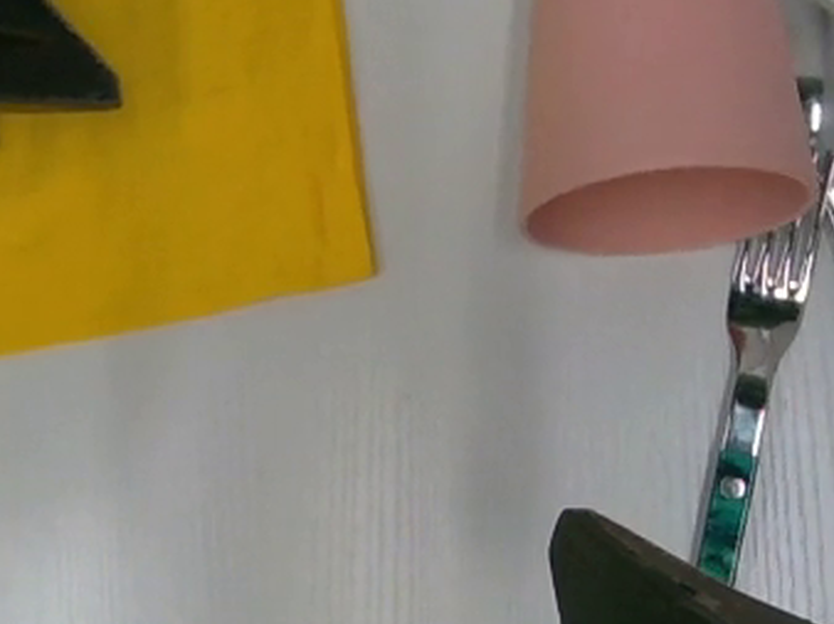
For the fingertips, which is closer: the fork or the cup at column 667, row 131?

the cup

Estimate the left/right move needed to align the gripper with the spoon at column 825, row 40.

right 18.4 centimetres

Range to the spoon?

31.8 centimetres

